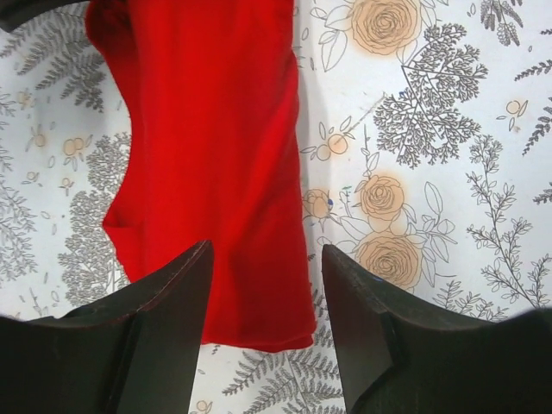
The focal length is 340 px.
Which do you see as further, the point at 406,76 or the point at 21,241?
the point at 21,241

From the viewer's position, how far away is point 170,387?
0.293 feet

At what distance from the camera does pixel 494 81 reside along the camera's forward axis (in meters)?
0.194

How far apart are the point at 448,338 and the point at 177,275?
0.077 m

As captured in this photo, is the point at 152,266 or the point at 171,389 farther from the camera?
the point at 152,266

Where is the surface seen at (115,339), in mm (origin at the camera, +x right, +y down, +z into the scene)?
(-26, 22, 57)

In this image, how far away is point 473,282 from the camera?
7.97 inches

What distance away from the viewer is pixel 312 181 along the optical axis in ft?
0.699

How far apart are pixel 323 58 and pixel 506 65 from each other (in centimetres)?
10.5

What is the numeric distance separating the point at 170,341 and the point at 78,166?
19.4 cm

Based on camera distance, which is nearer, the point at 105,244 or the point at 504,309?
the point at 504,309

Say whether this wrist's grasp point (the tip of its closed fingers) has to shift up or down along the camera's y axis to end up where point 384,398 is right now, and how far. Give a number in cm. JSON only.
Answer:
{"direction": "down", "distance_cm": 2.3}

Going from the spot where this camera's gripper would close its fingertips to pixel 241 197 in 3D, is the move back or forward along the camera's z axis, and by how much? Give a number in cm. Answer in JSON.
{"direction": "forward", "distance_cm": 3.4}

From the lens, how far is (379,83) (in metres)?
0.204

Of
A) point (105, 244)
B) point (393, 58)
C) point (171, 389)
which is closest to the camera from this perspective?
point (171, 389)

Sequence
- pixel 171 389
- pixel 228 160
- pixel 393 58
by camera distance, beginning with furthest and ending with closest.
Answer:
pixel 393 58 > pixel 228 160 > pixel 171 389

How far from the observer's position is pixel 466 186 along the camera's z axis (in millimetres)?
200

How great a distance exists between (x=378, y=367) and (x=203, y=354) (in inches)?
7.23

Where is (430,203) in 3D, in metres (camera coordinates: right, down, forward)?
(0.098, -0.004, 0.203)

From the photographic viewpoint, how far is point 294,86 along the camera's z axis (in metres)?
0.190

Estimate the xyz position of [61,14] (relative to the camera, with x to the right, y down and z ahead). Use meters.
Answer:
(-0.144, -0.136, 0.231)

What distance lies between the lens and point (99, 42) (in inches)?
8.41

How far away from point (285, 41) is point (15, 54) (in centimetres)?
19.8

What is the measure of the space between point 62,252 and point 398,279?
23.2 cm

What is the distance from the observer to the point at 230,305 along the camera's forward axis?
0.191 meters

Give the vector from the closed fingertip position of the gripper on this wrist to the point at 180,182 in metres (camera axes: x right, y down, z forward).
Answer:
(-0.045, -0.033, 0.029)

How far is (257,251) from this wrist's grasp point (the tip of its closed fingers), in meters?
0.039
